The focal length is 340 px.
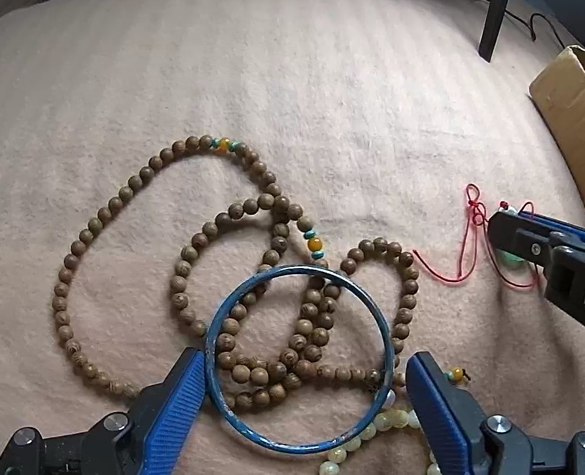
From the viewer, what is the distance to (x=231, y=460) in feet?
0.346

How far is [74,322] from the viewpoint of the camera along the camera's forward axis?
116 mm

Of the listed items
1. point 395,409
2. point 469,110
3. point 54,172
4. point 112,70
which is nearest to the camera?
point 395,409

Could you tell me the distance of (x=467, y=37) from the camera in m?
0.238

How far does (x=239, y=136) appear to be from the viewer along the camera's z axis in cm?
15.7

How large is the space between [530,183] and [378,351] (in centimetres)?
15.3

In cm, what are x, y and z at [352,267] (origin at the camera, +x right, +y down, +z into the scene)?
(2.5, 1.2, 13.7)

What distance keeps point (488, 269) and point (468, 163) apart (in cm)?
6.3

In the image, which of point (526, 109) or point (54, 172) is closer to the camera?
point (54, 172)

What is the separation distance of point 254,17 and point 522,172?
0.205 m

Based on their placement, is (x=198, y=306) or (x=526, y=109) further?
(x=526, y=109)

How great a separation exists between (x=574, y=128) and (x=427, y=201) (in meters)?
0.153

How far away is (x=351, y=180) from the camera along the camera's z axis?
0.156m

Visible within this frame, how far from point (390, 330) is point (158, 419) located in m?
0.095

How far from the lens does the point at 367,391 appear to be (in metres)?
0.121

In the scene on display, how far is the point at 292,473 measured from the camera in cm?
10.6

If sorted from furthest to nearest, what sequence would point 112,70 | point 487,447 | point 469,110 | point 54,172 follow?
point 469,110 > point 112,70 > point 54,172 > point 487,447

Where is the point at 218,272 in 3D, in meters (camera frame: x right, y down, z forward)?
(-0.029, 0.013, 0.132)

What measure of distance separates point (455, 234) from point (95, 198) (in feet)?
0.564

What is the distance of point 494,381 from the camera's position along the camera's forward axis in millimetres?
128

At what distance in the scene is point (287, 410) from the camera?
11.5 cm

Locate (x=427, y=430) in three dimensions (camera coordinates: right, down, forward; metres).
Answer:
(0.040, 0.057, 0.084)

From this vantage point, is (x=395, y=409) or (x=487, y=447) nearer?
(x=487, y=447)
